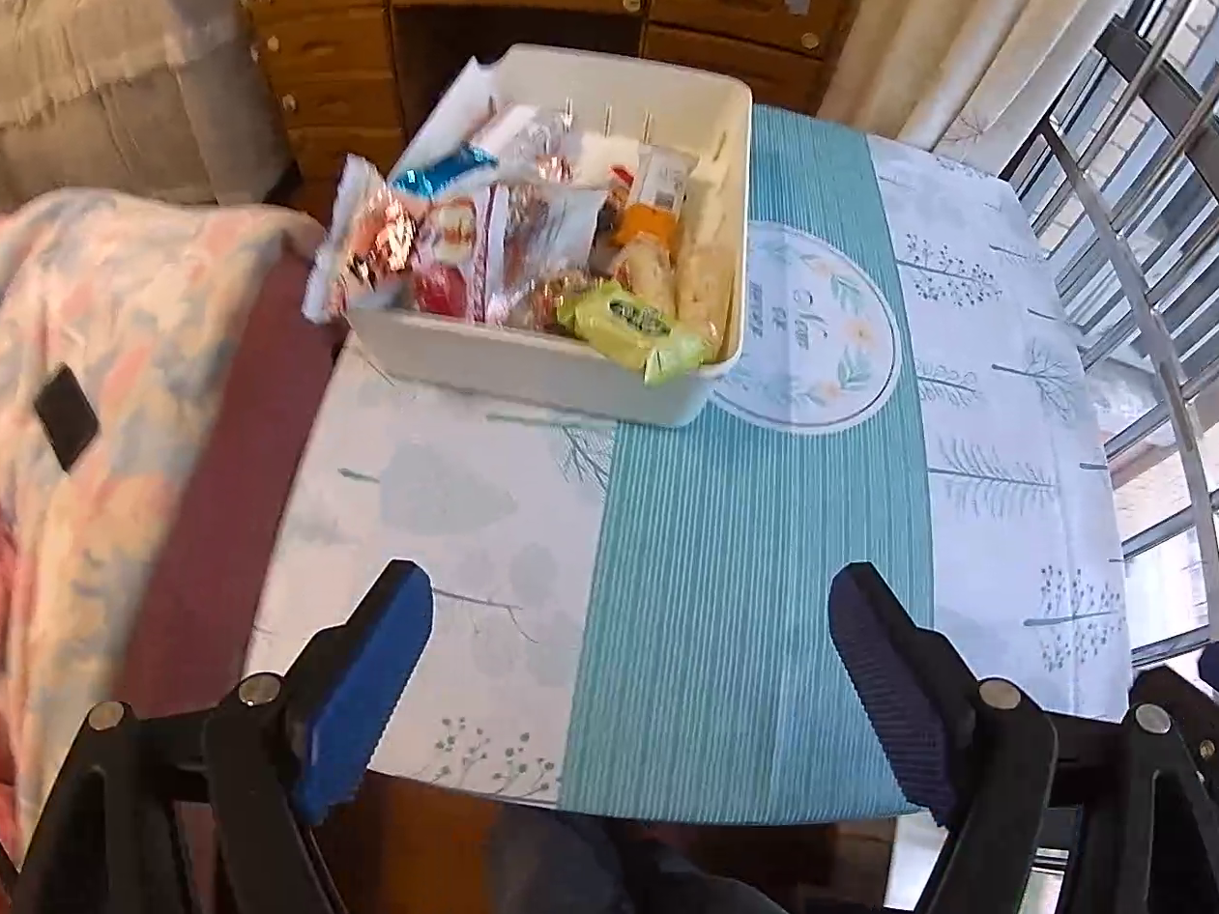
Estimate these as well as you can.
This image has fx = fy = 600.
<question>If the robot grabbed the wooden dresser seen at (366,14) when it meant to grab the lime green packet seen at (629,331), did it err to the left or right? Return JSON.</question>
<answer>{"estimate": "left"}</answer>
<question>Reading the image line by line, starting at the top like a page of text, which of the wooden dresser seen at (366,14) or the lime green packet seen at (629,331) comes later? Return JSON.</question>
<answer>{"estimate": "the lime green packet"}</answer>
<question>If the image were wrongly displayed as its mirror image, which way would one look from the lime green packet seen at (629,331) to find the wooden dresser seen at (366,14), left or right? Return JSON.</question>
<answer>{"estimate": "right"}</answer>
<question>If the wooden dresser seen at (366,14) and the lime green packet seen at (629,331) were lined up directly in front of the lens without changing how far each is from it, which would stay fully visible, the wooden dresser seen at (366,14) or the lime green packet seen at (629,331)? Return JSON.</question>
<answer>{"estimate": "the lime green packet"}</answer>
